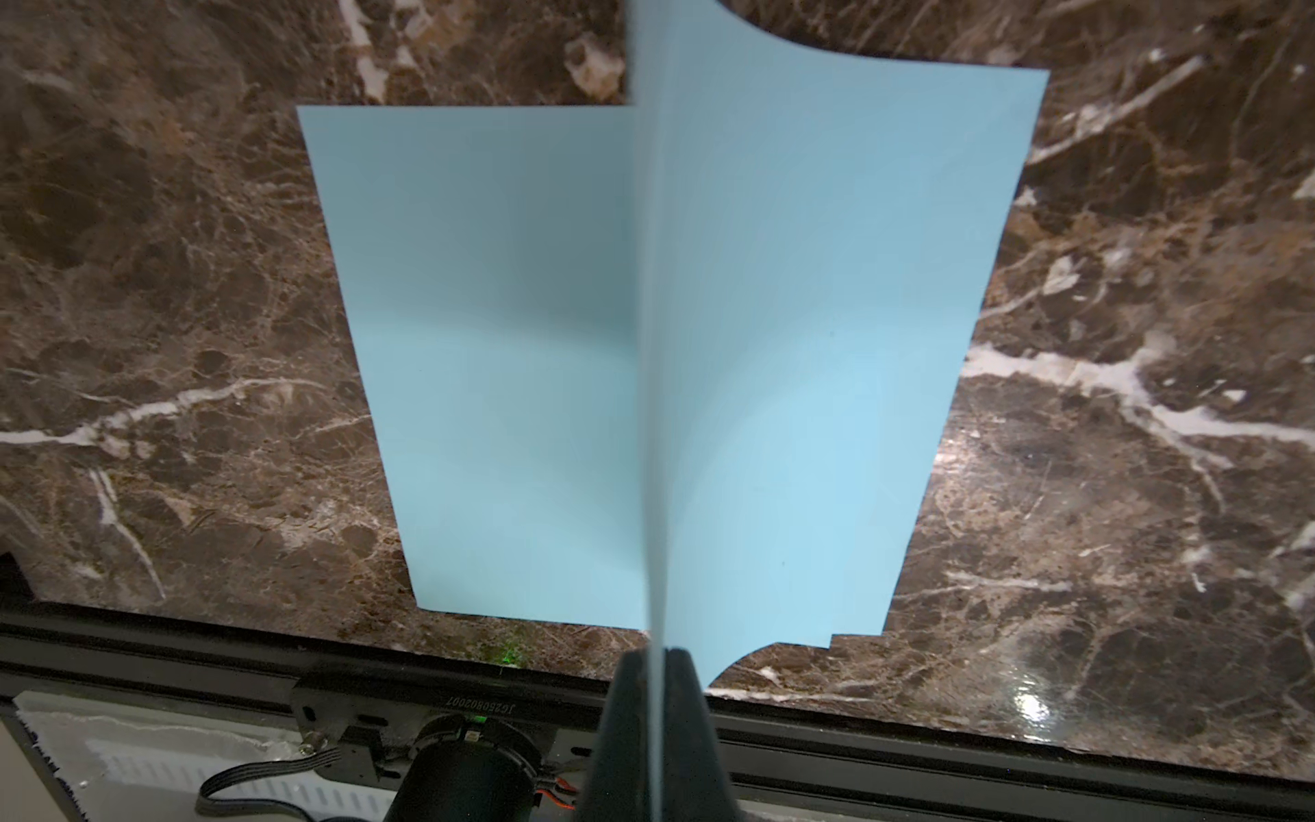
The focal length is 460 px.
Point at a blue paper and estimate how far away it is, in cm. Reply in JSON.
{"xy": [600, 344], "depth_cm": 15.9}
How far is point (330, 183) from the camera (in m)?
0.150
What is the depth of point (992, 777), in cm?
21.8
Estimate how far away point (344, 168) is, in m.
0.148
